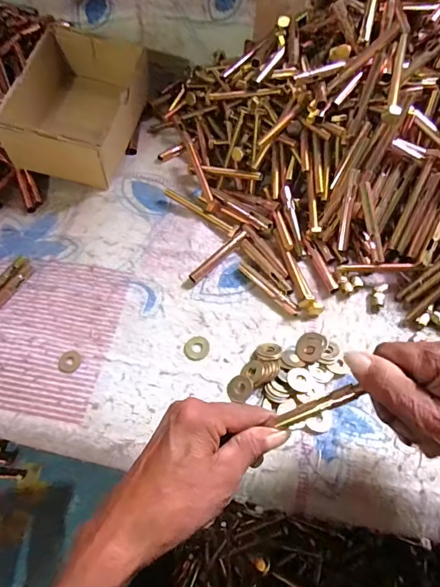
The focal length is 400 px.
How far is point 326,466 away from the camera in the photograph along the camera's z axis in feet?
1.108

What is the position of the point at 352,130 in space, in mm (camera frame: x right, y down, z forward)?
(142, -175, 436)

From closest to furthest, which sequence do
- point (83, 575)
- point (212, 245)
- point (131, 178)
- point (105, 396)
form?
point (83, 575) < point (105, 396) < point (212, 245) < point (131, 178)

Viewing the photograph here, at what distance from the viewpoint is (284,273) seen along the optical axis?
437mm

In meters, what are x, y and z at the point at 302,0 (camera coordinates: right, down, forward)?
(0.105, -0.373, 0.520)

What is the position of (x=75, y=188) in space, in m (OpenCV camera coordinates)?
(-0.188, -0.137, 0.527)

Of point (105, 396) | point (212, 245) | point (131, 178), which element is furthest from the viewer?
point (131, 178)

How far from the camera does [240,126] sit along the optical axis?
49.2cm

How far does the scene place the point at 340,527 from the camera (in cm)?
58.9

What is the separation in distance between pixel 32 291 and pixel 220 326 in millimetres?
211

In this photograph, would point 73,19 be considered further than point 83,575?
Yes

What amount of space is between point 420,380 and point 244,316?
204mm

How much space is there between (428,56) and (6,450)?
0.965 m

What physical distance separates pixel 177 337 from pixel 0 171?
35.0cm

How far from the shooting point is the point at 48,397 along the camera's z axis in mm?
380

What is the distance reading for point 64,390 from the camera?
0.382 metres

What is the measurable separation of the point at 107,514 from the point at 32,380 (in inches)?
7.64

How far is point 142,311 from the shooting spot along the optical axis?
0.430m

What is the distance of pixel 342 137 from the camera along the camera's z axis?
0.445m

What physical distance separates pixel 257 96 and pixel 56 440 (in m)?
0.434

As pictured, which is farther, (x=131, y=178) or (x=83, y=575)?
(x=131, y=178)

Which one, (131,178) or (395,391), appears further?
(131,178)

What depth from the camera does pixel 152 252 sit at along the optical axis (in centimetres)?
46.9
